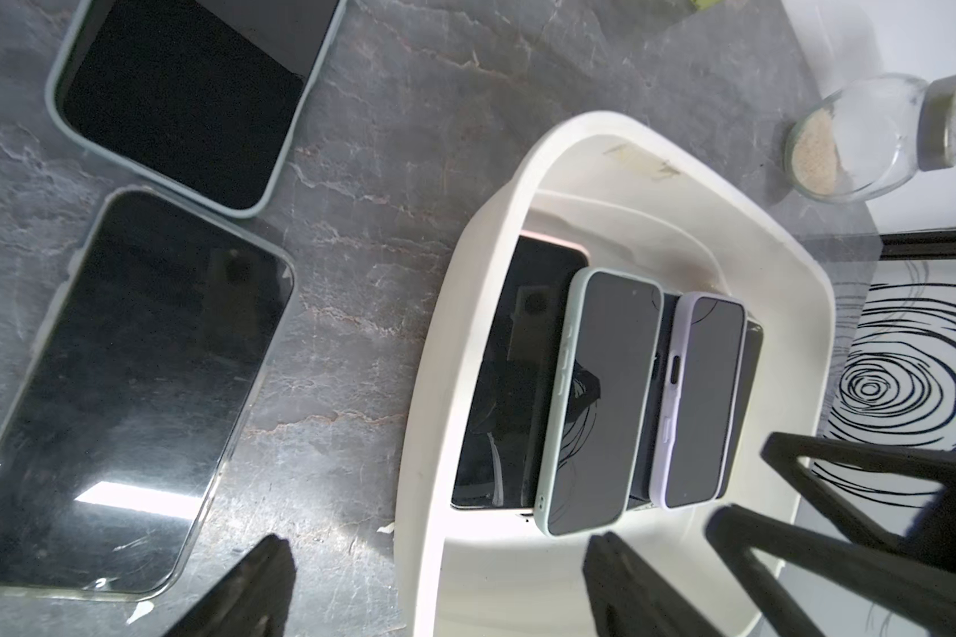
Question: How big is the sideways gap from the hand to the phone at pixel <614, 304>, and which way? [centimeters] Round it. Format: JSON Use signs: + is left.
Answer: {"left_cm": -10}

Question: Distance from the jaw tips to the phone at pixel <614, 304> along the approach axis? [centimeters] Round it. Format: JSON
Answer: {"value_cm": 14}

